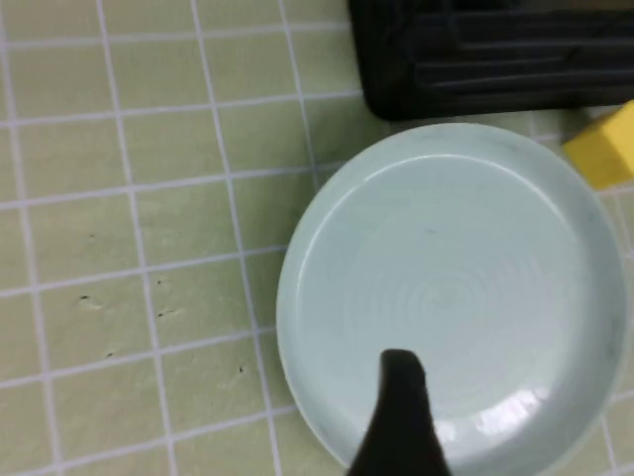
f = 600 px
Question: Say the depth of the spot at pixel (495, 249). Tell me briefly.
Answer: Around 37.2 centimetres.

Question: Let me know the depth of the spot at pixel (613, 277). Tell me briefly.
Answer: Estimated at 36.2 centimetres.

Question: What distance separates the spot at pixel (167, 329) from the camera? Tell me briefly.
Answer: Somewhere near 32.0 centimetres.

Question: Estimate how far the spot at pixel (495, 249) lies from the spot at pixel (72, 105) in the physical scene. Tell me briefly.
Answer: Roughly 26.1 centimetres in a straight line.

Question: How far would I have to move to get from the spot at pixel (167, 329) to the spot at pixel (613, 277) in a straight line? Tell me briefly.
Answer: About 26.2 centimetres.

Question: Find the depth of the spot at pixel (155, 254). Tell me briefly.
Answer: Its depth is about 32.7 centimetres.

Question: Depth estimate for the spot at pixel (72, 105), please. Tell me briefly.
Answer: Roughly 33.3 centimetres from the viewpoint.

